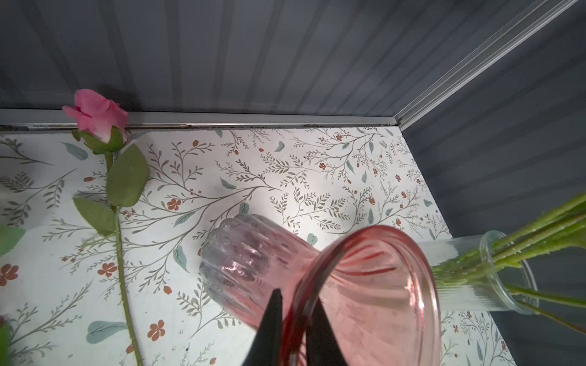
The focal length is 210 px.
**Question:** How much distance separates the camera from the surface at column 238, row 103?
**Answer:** approximately 369 mm

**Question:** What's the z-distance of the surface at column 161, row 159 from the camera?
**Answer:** approximately 285 mm

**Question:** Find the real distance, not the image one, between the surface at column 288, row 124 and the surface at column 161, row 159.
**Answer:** approximately 232 mm

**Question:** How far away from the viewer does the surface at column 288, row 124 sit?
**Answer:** approximately 416 mm

